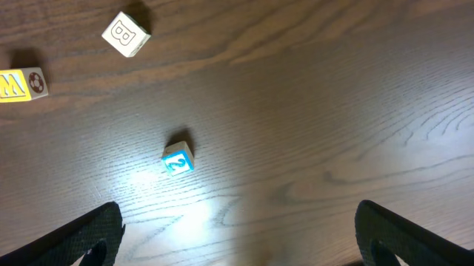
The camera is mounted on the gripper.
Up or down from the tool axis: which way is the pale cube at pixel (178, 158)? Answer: Shift down.
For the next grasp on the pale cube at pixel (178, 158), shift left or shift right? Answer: Left, no doubt.
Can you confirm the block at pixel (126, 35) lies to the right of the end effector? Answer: No.
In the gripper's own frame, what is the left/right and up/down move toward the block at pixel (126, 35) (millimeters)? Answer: Move the gripper 105mm to the left and 60mm up.
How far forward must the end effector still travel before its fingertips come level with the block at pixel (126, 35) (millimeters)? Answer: Close to 173mm.
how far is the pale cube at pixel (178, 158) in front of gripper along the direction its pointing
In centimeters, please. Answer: Approx. 16.5cm.
